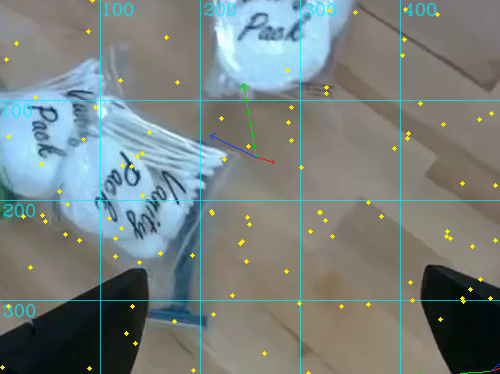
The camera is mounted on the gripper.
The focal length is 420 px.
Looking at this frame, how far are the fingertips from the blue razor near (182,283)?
16.6 centimeters.
